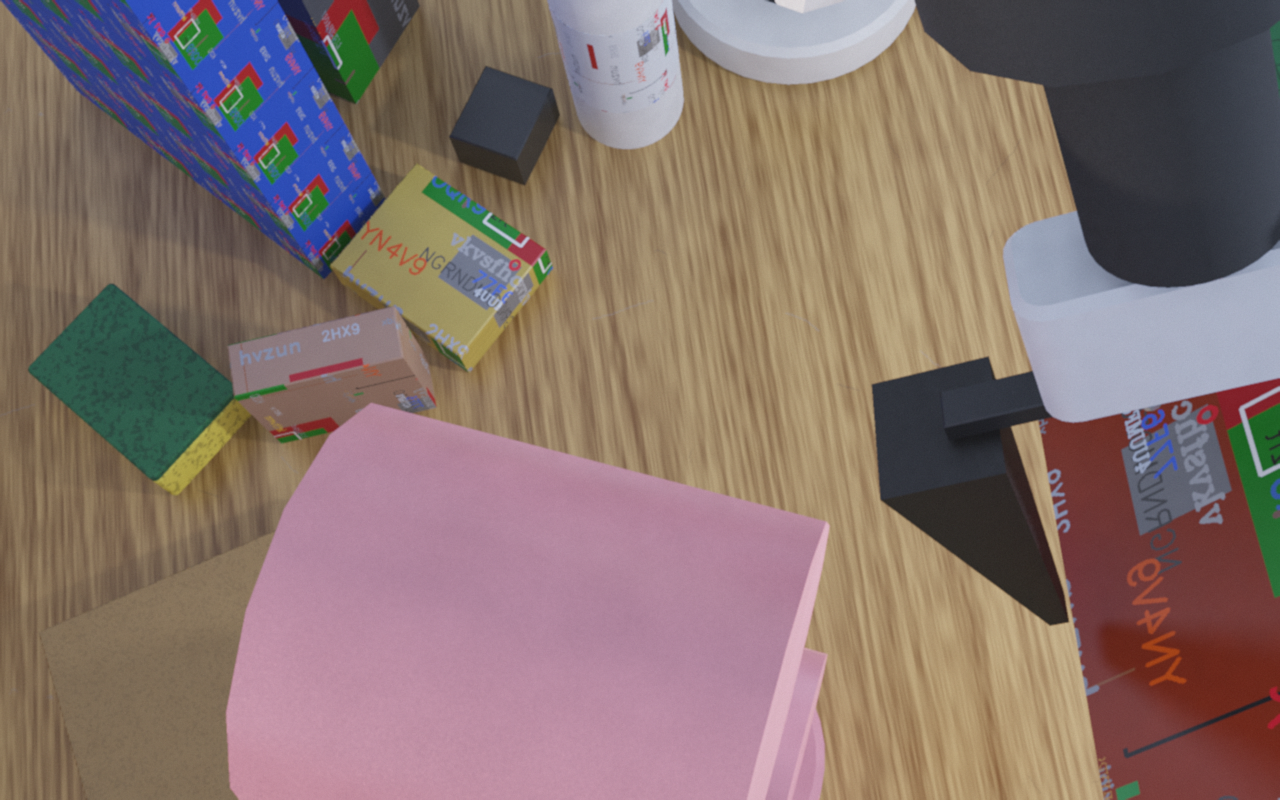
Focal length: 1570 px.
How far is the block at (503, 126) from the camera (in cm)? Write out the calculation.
Real span ~ 5.4 cm
Endpoints: (482, 169), (527, 80)
Span in the image = sqrt((527 - 482)**2 + (169 - 80)**2) = 100 px
Distance from the camera = focal length * real span / span in the image = 1570 * 5.4 / 100 = 84.8 cm
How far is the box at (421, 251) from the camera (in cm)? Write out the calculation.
Real span ~ 9.3 cm
Endpoints: (372, 216), (514, 316)
Span in the image = sqrt((514 - 372)**2 + (316 - 216)**2) = 174 px
Distance from the camera = focal length * real span / span in the image = 1570 * 9.3 / 174 = 83.9 cm
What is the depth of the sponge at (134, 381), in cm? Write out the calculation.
Real span ~ 10.3 cm
Endpoints: (69, 324), (215, 452)
Span in the image = sqrt((215 - 69)**2 + (452 - 324)**2) = 194 px
Distance from the camera = focal length * real span / span in the image = 1570 * 10.3 / 194 = 83.4 cm
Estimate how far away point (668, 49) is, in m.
0.80
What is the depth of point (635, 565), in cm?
30.0
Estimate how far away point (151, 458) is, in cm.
79.0
